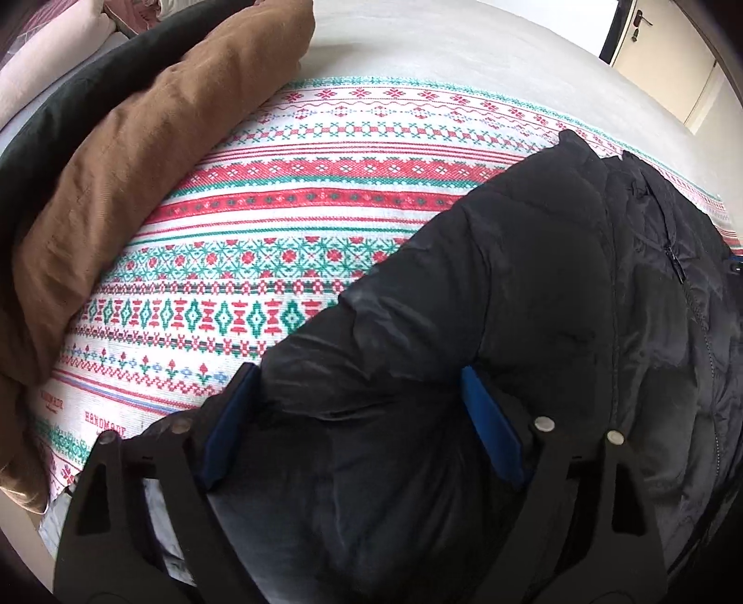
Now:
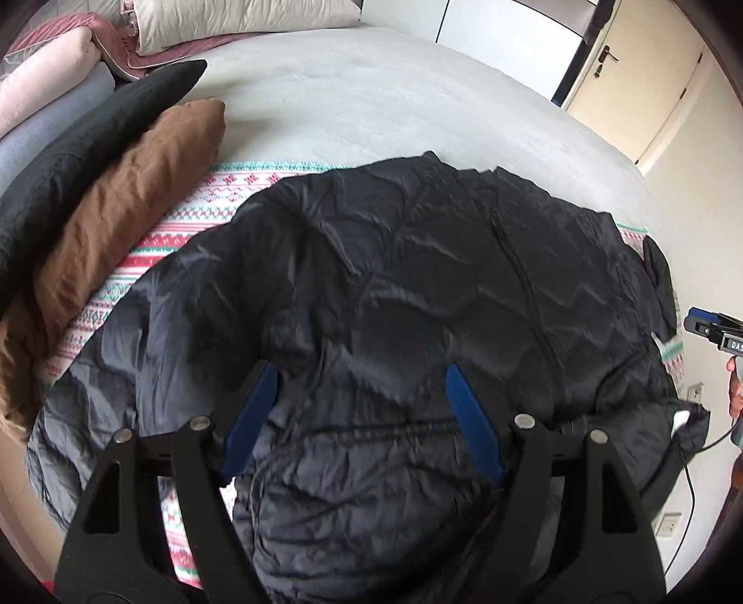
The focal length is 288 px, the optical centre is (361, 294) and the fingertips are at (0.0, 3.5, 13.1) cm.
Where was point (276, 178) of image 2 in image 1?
[398, 93]
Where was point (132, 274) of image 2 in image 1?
[171, 230]
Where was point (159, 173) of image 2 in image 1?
[223, 66]
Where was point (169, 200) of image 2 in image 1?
[236, 113]
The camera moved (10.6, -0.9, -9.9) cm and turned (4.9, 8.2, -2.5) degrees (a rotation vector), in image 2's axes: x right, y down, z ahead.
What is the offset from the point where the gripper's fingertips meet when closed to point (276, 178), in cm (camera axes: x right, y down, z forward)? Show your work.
In image 1: (398, 93)
Lens distortion: too large to triangulate
Estimated depth ≈ 29.5 cm
Right of the camera ≈ -9.5 cm
Down from the camera ≈ -13.1 cm
From the fingertips = (right, down, depth) - fingertips = (-9.5, -13.1, 29.5) - (0.0, 3.5, 13.1) = (-9.5, -16.6, 16.4) cm
Would closing now pinch that exact spot? no
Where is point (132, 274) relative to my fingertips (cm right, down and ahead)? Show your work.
In image 1: (171, 230)
Lens distortion: too large to triangulate
Estimated depth ≈ 21.4 cm
Right of the camera ≈ -22.4 cm
Down from the camera ≈ -2.0 cm
From the fingertips = (right, down, depth) - fingertips = (-22.4, -2.0, 21.4) - (0.0, 3.5, 13.1) = (-22.4, -5.5, 8.3) cm
Would closing now pinch that exact spot? no
